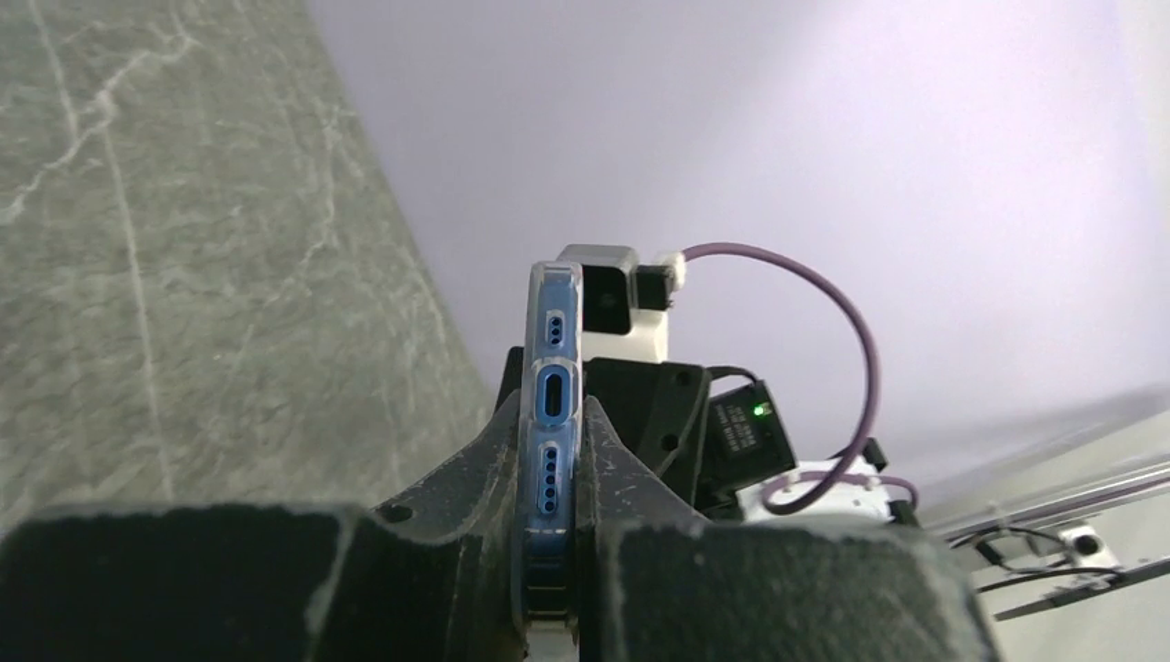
To grasp the phone at (553, 375), the gripper must open about 1 centimeter.
The maximum extent of the phone at (553, 375) is roughly 7 centimeters.
The phone at (553, 375) is at a depth of 11 centimeters.
